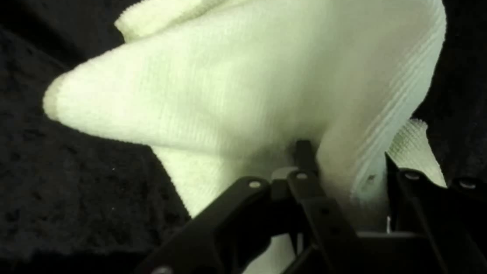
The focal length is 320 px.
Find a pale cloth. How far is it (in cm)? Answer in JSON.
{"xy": [271, 77], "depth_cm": 15.4}
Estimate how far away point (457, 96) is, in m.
0.190
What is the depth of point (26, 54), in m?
0.179
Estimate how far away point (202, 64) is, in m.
0.147
